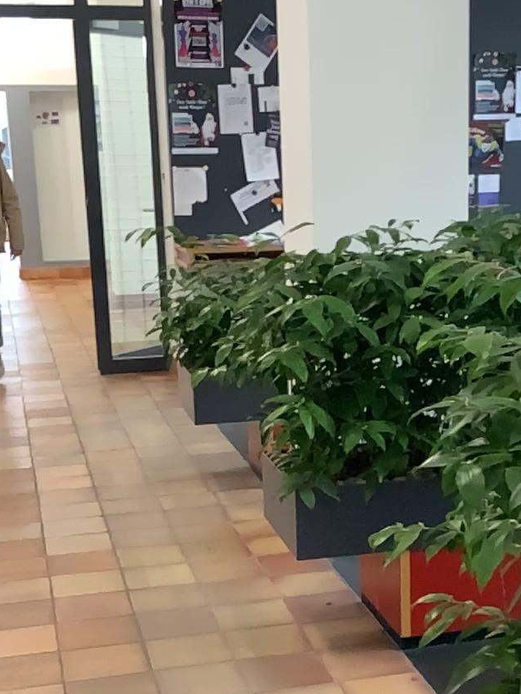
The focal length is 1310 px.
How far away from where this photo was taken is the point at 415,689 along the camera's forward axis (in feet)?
11.7

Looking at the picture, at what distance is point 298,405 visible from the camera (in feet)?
12.2

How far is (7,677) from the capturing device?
12.5ft

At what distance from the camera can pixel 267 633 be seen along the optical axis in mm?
4086

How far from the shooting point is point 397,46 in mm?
4666

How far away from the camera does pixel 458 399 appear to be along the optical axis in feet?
6.78

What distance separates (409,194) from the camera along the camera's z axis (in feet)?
15.5

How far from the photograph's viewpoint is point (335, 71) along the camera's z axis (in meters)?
4.65

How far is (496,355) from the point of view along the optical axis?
1.98 meters

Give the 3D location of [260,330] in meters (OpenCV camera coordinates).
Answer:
(0.00, -0.05, 3.97)
